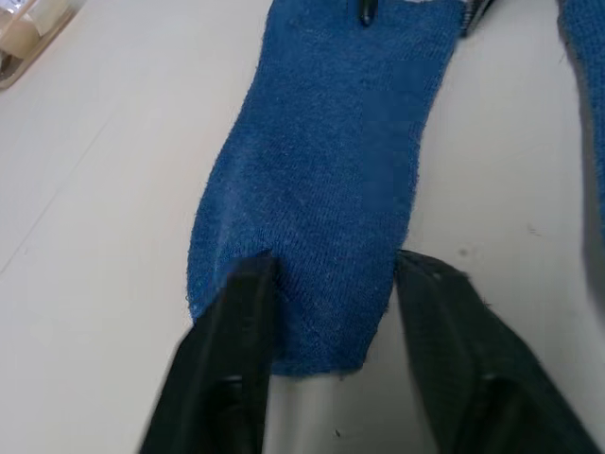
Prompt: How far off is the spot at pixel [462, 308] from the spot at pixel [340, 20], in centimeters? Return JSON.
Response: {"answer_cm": 12.0}

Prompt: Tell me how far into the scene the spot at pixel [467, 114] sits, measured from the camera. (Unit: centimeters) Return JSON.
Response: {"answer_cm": 11.5}

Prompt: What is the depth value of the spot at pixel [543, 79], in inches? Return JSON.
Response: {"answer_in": 4.4}

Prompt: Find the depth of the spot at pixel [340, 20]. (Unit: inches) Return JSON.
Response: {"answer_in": 5.6}

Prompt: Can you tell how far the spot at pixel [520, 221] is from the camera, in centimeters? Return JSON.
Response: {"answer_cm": 9.4}

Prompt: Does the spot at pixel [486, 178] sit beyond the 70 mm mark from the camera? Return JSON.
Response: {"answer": true}

